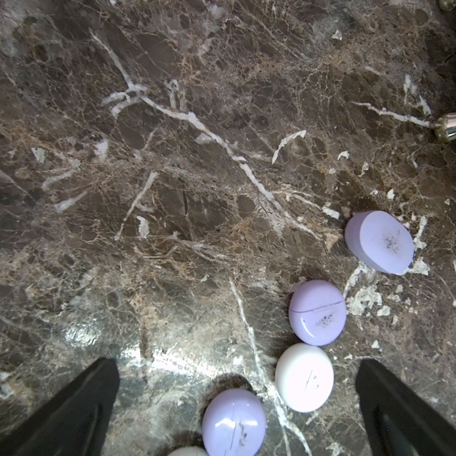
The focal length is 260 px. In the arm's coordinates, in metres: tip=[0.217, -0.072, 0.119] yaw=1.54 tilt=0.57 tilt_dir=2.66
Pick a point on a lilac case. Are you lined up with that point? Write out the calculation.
Lilac case: at (317, 312)
Where the gripper would land: (198, 302)
Offset right in the image: about 0.091 m
Offset up in the image: about -0.009 m
Image right, in the arm's axes = (cos(yaw), sin(yaw)) = (cos(1.54), sin(1.54)) = (0.031, 1.000)
Image up, in the arm's axes = (-sin(yaw), cos(yaw)) = (-1.000, 0.031)
Move = offset right * image right + offset up * image up = 0.091 * (0.031, 1.000) + (-0.009) * (-1.000, 0.031) = (0.012, 0.091) m
Goal = tip + move = (0.217, -0.072) + (0.012, 0.091) = (0.229, 0.019) m
Distance to move = sqrt(0.012^2 + 0.091^2) = 0.092 m
Lined up (within 0.02 m)? 0.092 >= 0.02, so no
